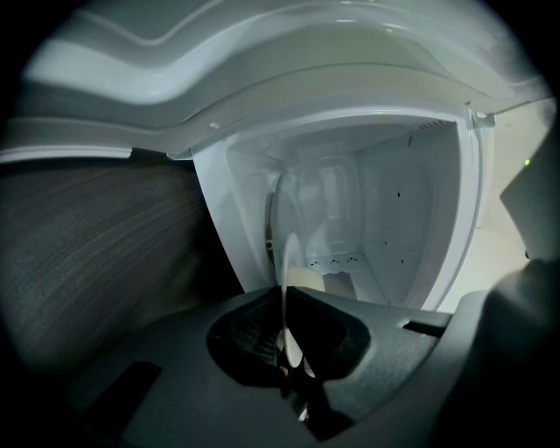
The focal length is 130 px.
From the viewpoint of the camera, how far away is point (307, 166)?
12.21 inches

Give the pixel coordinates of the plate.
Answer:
(289,263)

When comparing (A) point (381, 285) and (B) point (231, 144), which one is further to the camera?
(A) point (381, 285)

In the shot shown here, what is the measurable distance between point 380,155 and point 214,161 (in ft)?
0.814

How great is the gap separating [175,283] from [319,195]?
13.20 inches

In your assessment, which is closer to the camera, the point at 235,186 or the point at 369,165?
the point at 235,186

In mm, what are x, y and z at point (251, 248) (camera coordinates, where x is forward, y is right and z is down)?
(108, -25, 22)

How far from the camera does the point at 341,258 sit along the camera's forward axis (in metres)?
0.355

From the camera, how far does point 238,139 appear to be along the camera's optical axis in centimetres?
7.7

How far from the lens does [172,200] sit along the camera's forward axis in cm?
8.2

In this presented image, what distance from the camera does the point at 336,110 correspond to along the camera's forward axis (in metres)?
0.060

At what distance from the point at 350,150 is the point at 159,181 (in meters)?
0.319

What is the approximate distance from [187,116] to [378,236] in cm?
33.6

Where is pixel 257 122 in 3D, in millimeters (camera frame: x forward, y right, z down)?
(67, -14, -59)

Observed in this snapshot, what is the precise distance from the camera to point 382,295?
0.686 feet

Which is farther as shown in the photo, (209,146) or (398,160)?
(398,160)

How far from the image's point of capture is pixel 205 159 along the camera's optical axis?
0.084 metres

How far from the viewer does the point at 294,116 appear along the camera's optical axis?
6.5cm
